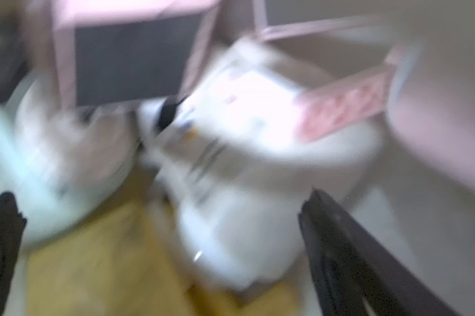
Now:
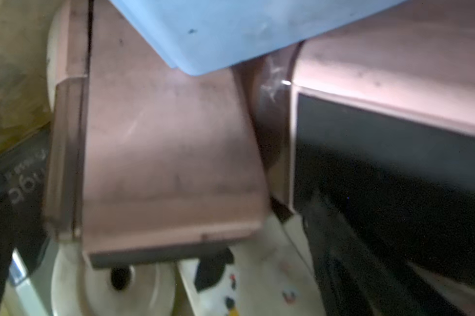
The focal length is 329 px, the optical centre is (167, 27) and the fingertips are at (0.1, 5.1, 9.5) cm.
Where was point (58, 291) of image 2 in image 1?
[26, 118]
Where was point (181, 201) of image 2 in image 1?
out of view
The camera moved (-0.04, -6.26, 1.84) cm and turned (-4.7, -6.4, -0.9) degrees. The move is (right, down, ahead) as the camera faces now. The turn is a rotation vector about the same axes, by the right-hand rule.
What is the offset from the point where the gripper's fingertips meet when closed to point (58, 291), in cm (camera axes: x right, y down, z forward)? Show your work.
Same point in image 1: (26, 118)
Lens distortion: small
Without the rotation = (26, 118) rotated by (4.7, 6.4, 0.9) degrees = (69, 85)
Shift in y = 85 − 291 = -206 px
Pixels from centre = 85 − 27 = 58 px
Depth = (focal length × move down − pixels from centre × move ahead) ÷ shift = (329 × (-6.26) − 58 × 1.84) ÷ (-206) = (-2059.54 − 106.72) ÷ (-206) = -2166.26 ÷ (-206) = 10.5 cm
Right of the camera ≈ -3.5 cm
Down from the camera ≈ 7.9 cm
From the fingertips = (right, down, depth) − fingertips = (-3.5, 7.9, 10.5) − (0.1, 5.1, 9.5) = (-3.6, 2.8, 1.0) cm
Between the fingers? no
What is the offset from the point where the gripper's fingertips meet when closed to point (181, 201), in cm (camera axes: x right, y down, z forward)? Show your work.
Same point in image 1: out of view, so can't triangulate
Depth by eye ≈ 7.8 cm
Right of the camera ≈ 0.3 cm
Down from the camera ≈ 3.8 cm
From the fingertips = (right, down, depth) − fingertips = (0.3, 3.8, 7.8) − (0.1, 5.1, 9.5) = (0.2, -1.3, -1.7) cm
Between the fingers? no
